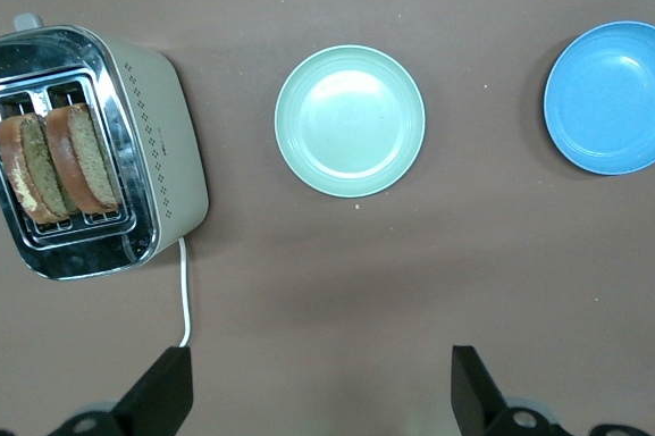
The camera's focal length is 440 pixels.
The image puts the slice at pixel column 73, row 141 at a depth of 0.388 m.
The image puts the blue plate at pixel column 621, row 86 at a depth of 0.584 m.
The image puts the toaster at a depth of 0.416 m.
